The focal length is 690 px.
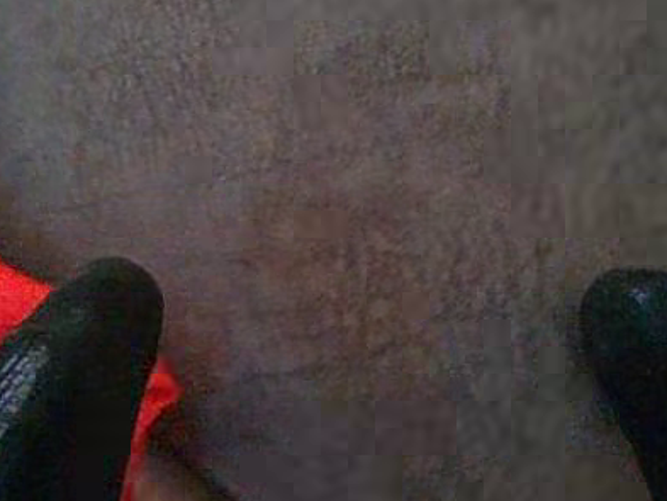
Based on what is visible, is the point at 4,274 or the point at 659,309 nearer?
the point at 659,309

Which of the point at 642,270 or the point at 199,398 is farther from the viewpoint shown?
the point at 199,398

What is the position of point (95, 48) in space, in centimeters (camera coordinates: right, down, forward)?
(-5.6, -4.8, 15.9)

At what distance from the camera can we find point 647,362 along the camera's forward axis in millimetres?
89

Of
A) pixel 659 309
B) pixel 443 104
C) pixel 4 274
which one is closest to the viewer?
pixel 659 309

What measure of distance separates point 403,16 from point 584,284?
5.5 centimetres

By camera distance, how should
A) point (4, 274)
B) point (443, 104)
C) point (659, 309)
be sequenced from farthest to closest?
point (4, 274) > point (443, 104) > point (659, 309)

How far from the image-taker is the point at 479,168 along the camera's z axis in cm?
11.2

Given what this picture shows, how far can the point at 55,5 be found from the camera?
0.555ft

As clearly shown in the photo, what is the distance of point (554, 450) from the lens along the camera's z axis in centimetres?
10.2

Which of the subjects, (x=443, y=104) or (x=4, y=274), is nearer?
(x=443, y=104)

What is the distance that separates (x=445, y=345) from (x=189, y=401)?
52 mm

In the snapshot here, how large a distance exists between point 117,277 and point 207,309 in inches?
1.52

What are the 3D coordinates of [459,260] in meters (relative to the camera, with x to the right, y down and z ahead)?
(0.020, 0.002, 0.112)

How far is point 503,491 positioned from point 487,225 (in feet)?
0.133

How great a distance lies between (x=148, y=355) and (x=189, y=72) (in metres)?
0.069

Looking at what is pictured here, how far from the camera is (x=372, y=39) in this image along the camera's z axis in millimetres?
123

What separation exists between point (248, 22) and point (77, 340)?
8.5cm

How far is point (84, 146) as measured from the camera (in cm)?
15.6

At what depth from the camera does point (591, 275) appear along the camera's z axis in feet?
0.340

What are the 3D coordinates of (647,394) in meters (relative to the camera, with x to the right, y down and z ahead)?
(0.040, 0.018, 0.090)

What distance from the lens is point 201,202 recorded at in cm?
13.7

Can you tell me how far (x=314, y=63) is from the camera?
128mm
